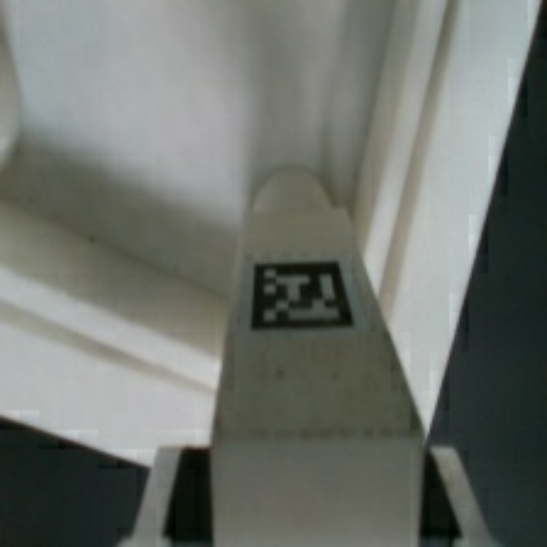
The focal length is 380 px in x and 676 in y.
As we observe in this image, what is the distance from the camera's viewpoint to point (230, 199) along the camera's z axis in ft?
0.475

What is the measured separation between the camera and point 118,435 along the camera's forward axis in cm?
13.5

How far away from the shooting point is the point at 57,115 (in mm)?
138

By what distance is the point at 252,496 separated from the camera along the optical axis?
0.202ft

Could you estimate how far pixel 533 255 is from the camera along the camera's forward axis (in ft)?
0.492

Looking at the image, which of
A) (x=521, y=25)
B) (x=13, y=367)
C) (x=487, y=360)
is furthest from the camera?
(x=487, y=360)

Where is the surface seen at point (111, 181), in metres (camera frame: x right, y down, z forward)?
(-0.062, -0.018, 0.143)

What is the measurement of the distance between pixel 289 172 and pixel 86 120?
0.073 m

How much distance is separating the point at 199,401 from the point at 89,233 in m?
0.058

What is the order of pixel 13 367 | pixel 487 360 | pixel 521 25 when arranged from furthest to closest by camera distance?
pixel 487 360
pixel 13 367
pixel 521 25

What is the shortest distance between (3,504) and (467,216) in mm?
206

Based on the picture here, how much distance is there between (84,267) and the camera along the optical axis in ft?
0.454

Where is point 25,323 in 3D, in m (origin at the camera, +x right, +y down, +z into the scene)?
(-0.083, 0.010, 0.127)

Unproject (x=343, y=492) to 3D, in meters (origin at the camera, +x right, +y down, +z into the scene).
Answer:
(0.010, 0.020, 0.062)

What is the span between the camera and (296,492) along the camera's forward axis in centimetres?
6.2

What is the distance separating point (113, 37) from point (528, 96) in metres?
0.146

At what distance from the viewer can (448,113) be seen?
0.112 metres

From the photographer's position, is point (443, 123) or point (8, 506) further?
point (8, 506)

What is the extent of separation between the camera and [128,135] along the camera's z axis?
0.140 m

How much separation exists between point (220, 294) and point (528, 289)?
0.122 meters

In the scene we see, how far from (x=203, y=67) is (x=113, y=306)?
2.18 inches

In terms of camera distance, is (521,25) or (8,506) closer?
(521,25)
